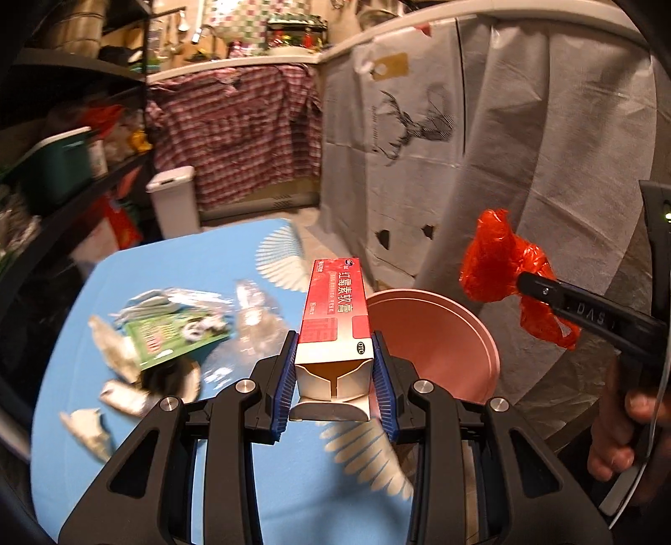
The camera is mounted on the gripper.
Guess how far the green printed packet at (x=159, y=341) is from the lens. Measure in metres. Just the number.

0.230

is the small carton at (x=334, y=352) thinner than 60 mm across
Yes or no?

yes

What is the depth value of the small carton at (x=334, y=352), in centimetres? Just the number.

10.0

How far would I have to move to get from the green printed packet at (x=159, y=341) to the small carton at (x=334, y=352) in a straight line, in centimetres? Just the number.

23.9

